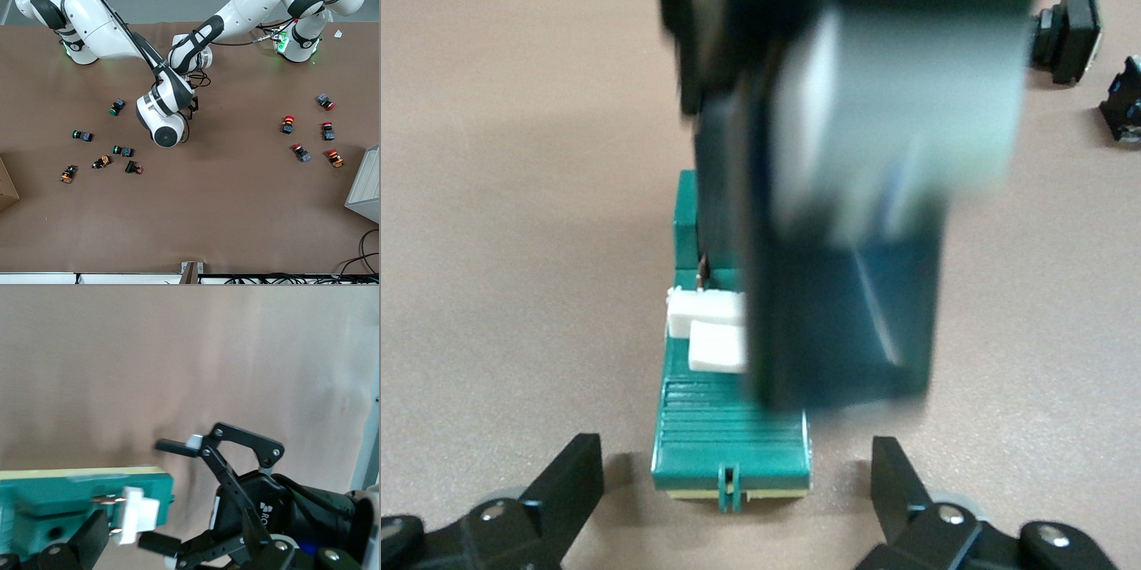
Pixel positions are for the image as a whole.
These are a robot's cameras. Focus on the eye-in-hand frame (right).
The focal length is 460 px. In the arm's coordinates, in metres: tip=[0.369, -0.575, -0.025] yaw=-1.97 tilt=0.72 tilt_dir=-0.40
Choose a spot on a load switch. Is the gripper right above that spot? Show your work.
Load switch: at (732, 410)
Where the gripper would land: (735, 464)
Offset right in the picture ≈ 0.001 m
Offset up in the picture ≈ 0.003 m
Picture right, in the arm's axes = (cos(yaw), sin(yaw)) = (cos(-1.97), sin(-1.97)) = (-0.389, -0.921)
Picture up, in the arm's axes = (-sin(yaw), cos(yaw)) = (0.921, -0.389)
Move = offset right × picture right + offset up × picture up = 0.001 × (-0.389, -0.921) + 0.003 × (0.921, -0.389) = (0.002, -0.002) m
Goal = tip + move = (0.369, -0.575) + (0.002, -0.002) = (0.371, -0.577) m
Distance to move = √(0.002² + (-0.002)²) = 0.003 m
Lined up (within 0.02 m)? 0.003 < 0.02, so yes
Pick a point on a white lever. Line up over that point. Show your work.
White lever: at (708, 332)
Where the gripper would land: (735, 464)
Offset right in the picture ≈ -0.004 m
Offset up in the picture ≈ 0.020 m
Picture right, in the arm's axes = (cos(yaw), sin(yaw)) = (cos(-1.97), sin(-1.97)) = (-0.389, -0.921)
Picture up, in the arm's axes = (-sin(yaw), cos(yaw)) = (0.921, -0.389)
Move = offset right × picture right + offset up × picture up = -0.004 × (-0.389, -0.921) + 0.020 × (0.921, -0.389) = (0.020, -0.004) m
Goal = tip + move = (0.369, -0.575) + (0.020, -0.004) = (0.389, -0.579) m
Distance to move = √(0.020² + (-0.004)²) = 0.02040 m
Already lined up (within 0.02 m)? 0.02040 ≥ 0.02, so no
